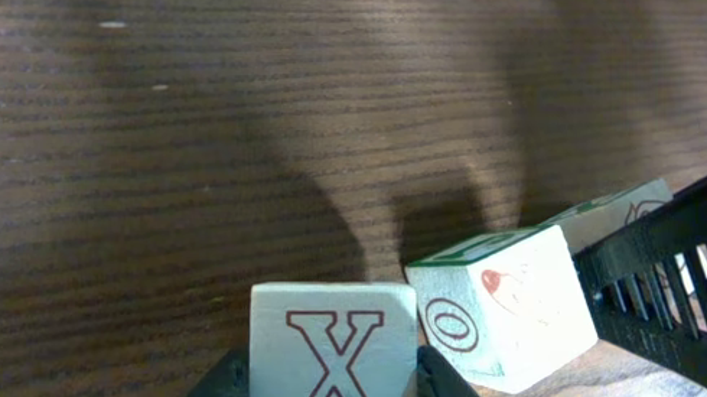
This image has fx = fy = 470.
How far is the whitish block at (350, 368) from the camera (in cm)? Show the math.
Real span ≈ 2.9 cm
Endpoints: (250, 368), (414, 368)
Apparent span = 414 - 250 = 164 px
Distance from the camera = focal length · real span / apparent span = 470 · 2.9 / 164 = 8.3 cm
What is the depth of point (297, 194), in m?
0.121
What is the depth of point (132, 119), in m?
0.108
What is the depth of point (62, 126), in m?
0.103
